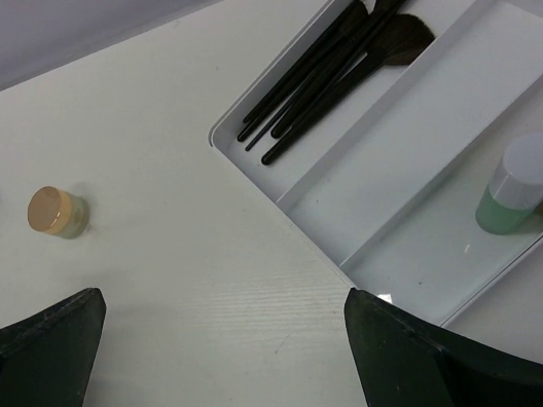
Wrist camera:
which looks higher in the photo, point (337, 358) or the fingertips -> The fingertips.
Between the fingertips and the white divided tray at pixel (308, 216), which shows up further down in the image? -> The fingertips.
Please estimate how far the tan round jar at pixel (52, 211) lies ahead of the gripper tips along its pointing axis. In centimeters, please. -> 24.6
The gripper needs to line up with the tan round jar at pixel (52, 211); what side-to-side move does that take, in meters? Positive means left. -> 0.196
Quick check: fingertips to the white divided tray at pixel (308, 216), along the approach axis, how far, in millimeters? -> 182
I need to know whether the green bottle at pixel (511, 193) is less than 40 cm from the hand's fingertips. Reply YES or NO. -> YES.
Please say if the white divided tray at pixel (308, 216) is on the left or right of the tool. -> right
